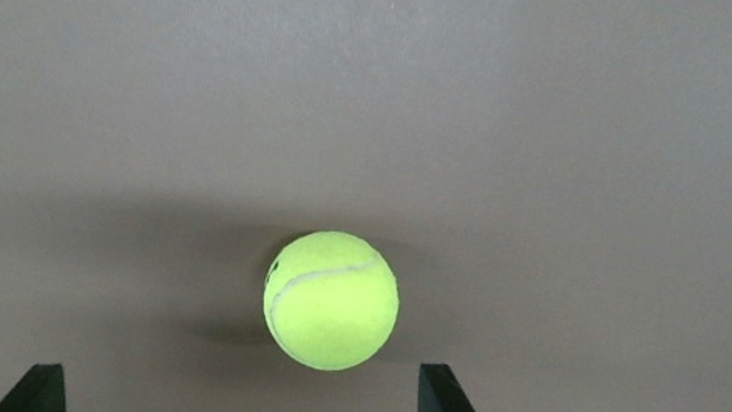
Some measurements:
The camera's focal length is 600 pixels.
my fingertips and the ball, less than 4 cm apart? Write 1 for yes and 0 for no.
0
